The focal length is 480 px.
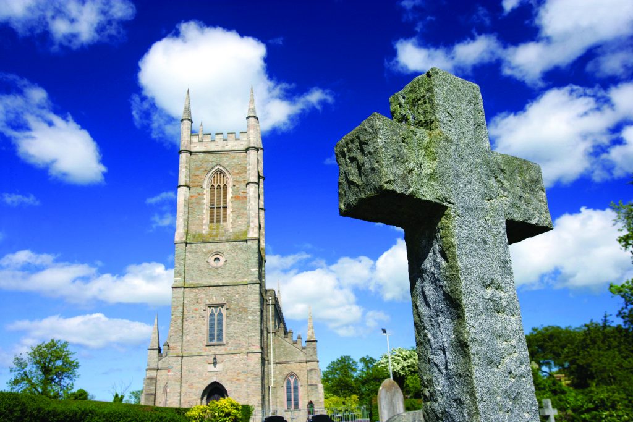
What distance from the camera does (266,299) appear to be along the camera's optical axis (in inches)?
1615

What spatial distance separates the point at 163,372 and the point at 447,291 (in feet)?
121

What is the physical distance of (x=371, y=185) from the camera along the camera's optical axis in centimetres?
286

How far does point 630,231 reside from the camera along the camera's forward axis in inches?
856

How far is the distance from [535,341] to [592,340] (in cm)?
2032

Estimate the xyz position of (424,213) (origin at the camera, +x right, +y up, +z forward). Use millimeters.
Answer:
(686, -16, 3051)

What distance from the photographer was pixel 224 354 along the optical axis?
33.4 metres

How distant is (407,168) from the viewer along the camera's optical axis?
291 cm

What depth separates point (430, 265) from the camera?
9.85 ft

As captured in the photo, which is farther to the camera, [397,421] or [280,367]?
[280,367]

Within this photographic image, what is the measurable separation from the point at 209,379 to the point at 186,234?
10637mm

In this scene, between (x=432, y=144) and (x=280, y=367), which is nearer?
(x=432, y=144)

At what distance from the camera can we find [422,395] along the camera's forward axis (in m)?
3.00

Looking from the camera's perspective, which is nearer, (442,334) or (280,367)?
(442,334)

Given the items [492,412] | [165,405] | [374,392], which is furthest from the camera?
[374,392]

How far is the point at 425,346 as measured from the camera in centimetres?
302

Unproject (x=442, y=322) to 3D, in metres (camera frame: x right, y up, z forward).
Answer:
(0.76, -0.68, 2.93)

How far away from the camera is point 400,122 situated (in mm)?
3527

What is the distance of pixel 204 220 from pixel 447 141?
3506 centimetres

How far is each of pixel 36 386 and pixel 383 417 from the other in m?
35.6

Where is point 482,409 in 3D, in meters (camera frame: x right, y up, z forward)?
(0.93, -1.11, 2.70)

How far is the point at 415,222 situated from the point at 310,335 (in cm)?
3759

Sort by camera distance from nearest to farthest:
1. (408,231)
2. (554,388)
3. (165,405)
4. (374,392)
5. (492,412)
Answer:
1. (492,412)
2. (408,231)
3. (554,388)
4. (165,405)
5. (374,392)
